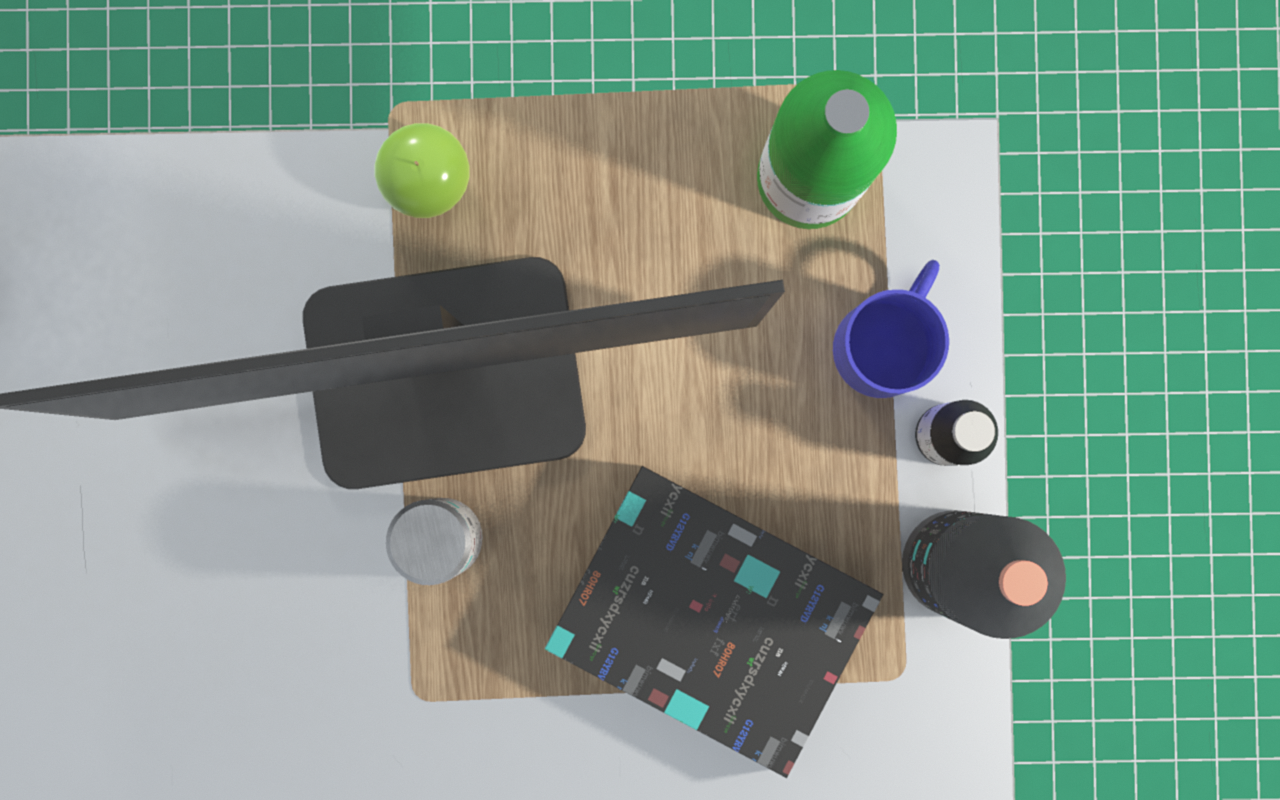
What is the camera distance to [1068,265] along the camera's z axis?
2449 millimetres

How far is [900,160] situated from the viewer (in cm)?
171.6

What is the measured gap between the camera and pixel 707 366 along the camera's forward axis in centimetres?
170.9

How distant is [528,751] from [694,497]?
0.258 m

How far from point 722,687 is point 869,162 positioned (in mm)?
447

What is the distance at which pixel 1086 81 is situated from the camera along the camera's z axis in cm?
245.7

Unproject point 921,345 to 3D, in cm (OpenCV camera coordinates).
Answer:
(23.4, -4.5, 170.5)

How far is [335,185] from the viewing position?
67.53 inches

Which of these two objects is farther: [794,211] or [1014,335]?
[1014,335]

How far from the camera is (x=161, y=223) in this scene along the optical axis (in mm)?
1714

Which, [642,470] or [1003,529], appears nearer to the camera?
[1003,529]

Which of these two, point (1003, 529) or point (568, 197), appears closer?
point (1003, 529)

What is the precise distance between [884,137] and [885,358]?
28.8 cm

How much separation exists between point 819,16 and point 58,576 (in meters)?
1.193

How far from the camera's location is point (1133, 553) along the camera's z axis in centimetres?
243.7

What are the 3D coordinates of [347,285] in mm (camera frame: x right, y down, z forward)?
(-242, -95, 1701)

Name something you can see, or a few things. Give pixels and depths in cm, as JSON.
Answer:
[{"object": "mug", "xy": [893, 340], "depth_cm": 170.5}]

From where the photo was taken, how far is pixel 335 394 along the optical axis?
1698mm
